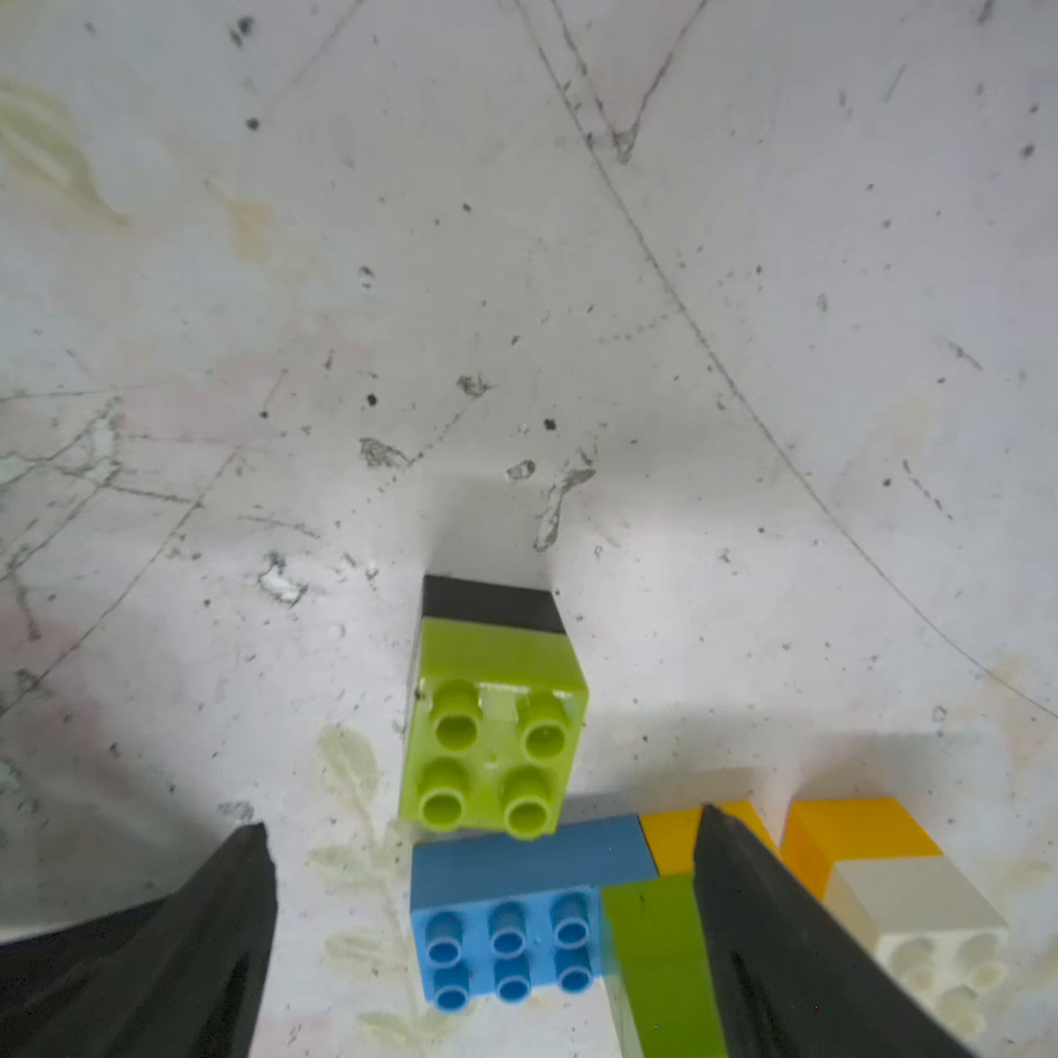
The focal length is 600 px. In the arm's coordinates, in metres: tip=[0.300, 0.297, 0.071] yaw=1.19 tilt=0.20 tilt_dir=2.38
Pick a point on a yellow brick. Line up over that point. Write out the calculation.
Yellow brick: pixel (868, 828)
Where the gripper would land: (477, 781)
Error right in the picture ≈ 0.110 m
Error up in the picture ≈ -0.044 m
Picture right, in the arm's axes = (cos(yaw), sin(yaw)) = (cos(1.19), sin(1.19)) = (0.372, 0.928)
Picture up, in the arm's axes = (-sin(yaw), cos(yaw)) = (-0.928, 0.372)
Move = error right · picture right + error up · picture up = 0.110 · (0.372, 0.928) + (-0.044) · (-0.928, 0.372) = (0.082, 0.086) m
New position = tip + move = (0.300, 0.297) + (0.082, 0.086) = (0.382, 0.383) m
Distance to move = √(0.082² + 0.086²) = 0.119 m
Lined up before the move (within 0.02 m)? 0.119 ≥ 0.02, so no
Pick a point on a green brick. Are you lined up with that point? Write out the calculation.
Green brick: pixel (498, 681)
Where the gripper would land: (477, 781)
Error right in the picture ≈ 0.003 m
Error up in the picture ≈ 0.019 m
Picture right, in the arm's axes = (cos(yaw), sin(yaw)) = (cos(1.19), sin(1.19)) = (0.372, 0.928)
Picture up, in the arm's axes = (-sin(yaw), cos(yaw)) = (-0.928, 0.372)
Move = error right · picture right + error up · picture up = 0.003 · (0.372, 0.928) + 0.019 · (-0.928, 0.372) = (-0.017, 0.010) m
New position = tip + move = (0.300, 0.297) + (-0.017, 0.010) = (0.283, 0.307) m
Distance to move = √((-0.017)² + 0.010²) = 0.01972 m
Lined up (within 0.02 m)? 0.01972 < 0.02, so yes
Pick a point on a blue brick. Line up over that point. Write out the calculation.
Blue brick: pixel (510, 927)
Where the gripper would land: (477, 781)
Error right in the picture ≈ 0.010 m
Error up in the picture ≈ -0.056 m
Picture right, in the arm's axes = (cos(yaw), sin(yaw)) = (cos(1.19), sin(1.19)) = (0.372, 0.928)
Picture up, in the arm's axes = (-sin(yaw), cos(yaw)) = (-0.928, 0.372)
Move = error right · picture right + error up · picture up = 0.010 · (0.372, 0.928) + (-0.056) · (-0.928, 0.372) = (0.056, -0.012) m
New position = tip + move = (0.300, 0.297) + (0.056, -0.012) = (0.356, 0.285) m
Distance to move = √(0.056² + (-0.012)²) = 0.057 m
Lined up before the move (within 0.02 m)? 0.057 ≥ 0.02, so no
